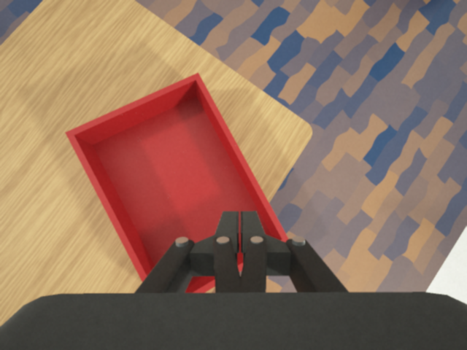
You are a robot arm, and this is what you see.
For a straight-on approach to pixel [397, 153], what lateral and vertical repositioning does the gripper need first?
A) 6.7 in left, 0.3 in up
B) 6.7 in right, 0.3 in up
B
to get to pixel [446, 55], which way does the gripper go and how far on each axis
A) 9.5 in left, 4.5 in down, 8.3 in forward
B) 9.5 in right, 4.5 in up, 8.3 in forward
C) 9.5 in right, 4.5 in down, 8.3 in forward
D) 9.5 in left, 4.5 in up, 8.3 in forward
B
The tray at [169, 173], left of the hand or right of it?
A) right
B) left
B
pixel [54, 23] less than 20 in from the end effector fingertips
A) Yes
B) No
A
